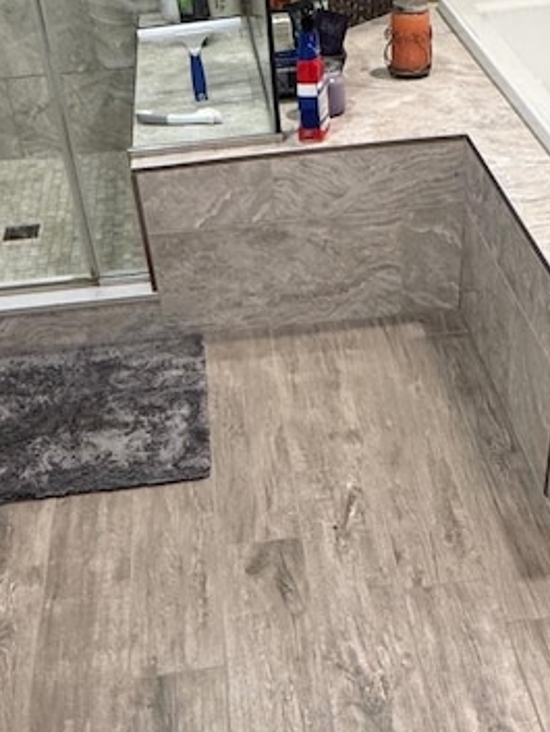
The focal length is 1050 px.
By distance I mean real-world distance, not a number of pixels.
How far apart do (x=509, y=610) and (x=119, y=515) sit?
85 centimetres

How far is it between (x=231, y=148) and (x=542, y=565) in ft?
4.21

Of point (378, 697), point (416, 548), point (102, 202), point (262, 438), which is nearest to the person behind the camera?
point (378, 697)

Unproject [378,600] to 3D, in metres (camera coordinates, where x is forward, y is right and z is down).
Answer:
(1.94, 0.20, 0.44)

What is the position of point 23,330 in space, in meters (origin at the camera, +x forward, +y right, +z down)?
(2.82, -0.65, -0.08)

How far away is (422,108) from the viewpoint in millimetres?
2773

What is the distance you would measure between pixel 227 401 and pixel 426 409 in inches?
18.9

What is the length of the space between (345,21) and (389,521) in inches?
59.4

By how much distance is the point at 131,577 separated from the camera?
6.73ft

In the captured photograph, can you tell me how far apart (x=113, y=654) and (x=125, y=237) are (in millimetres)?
1358

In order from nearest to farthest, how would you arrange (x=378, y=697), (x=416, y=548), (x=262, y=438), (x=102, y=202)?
(x=378, y=697), (x=416, y=548), (x=262, y=438), (x=102, y=202)

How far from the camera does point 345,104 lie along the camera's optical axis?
2.82m

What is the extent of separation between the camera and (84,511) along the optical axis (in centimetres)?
225

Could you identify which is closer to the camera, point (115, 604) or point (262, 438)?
point (115, 604)

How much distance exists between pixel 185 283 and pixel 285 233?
0.94ft

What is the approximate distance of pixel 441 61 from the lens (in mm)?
3039

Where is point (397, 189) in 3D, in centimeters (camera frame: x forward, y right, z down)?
(268, 31, -42)

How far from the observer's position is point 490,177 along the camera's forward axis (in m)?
2.44

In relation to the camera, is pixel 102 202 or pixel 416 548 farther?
pixel 102 202

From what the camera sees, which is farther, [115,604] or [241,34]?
[241,34]

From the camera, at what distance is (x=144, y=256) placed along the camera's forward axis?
9.20ft

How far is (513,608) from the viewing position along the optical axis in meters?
1.89

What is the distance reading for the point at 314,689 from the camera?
1.77 m
